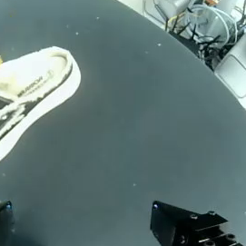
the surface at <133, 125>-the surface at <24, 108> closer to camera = The surface at <24, 108>.
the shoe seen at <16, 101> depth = 19.8 cm.
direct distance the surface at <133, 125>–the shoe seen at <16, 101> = 16.1 cm.
